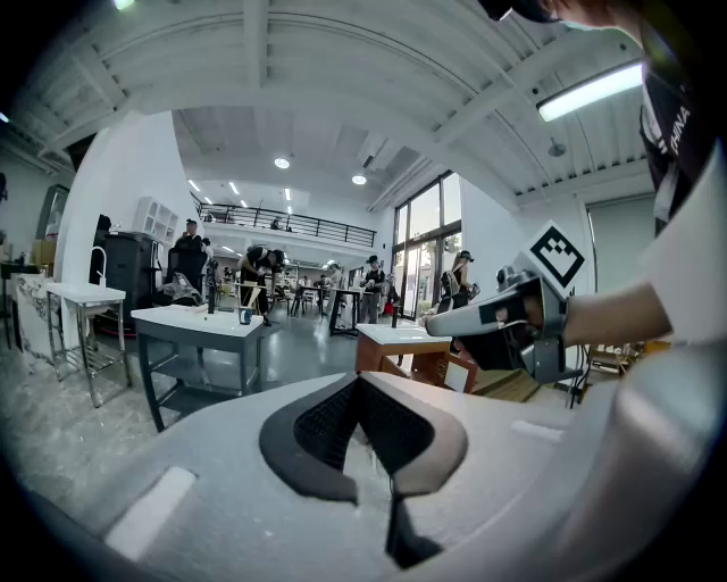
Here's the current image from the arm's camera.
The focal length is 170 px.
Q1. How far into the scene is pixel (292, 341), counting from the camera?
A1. Around 211 centimeters.

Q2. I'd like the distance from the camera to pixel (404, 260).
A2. It's about 581 centimeters away.

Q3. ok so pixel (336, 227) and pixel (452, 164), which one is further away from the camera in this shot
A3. Pixel (336, 227), I'd say.

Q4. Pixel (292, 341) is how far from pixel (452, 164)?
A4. Roughly 302 centimeters in a straight line.

